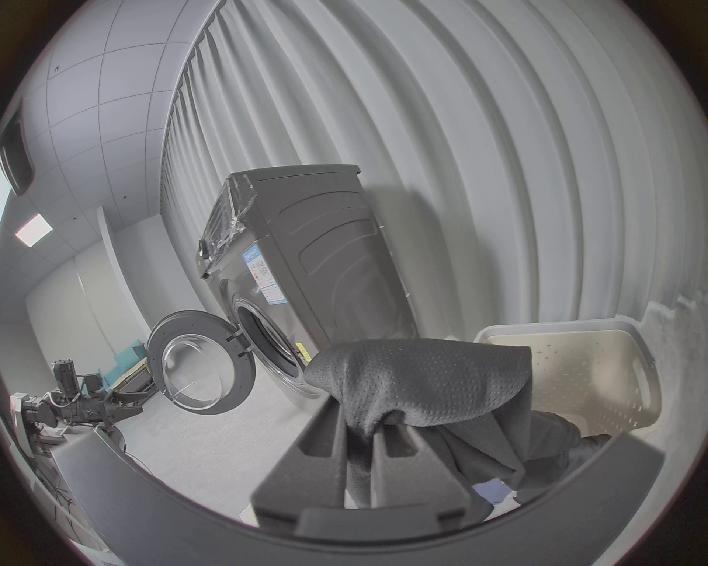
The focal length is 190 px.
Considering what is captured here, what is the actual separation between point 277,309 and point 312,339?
0.284 feet

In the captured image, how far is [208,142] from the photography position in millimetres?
994

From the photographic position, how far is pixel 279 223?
0.314 meters

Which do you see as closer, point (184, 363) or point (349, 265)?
point (349, 265)

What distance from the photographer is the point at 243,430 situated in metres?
0.778

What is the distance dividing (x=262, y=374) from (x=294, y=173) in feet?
4.574

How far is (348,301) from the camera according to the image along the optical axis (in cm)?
41.8

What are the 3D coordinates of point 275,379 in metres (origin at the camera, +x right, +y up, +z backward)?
(-0.337, -0.415, -0.728)

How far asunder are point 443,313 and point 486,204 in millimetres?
484

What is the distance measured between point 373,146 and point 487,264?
60.9cm

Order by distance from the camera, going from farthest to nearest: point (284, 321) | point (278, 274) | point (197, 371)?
point (197, 371) → point (284, 321) → point (278, 274)

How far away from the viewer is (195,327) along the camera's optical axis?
56.4 centimetres

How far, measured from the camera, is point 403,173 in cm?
62.2

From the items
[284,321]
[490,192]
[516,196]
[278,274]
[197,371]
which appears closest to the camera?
[278,274]

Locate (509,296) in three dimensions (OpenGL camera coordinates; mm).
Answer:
(583, -56, -599)

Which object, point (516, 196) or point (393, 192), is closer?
point (516, 196)

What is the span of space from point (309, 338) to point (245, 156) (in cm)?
113.7

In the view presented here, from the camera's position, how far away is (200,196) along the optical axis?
1.379 meters

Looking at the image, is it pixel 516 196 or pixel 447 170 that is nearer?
pixel 516 196

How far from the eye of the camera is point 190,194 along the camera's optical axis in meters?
1.520

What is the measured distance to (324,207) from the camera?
406mm

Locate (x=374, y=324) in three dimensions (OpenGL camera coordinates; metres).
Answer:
(0.052, -0.109, -0.480)

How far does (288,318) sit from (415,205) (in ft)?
1.921
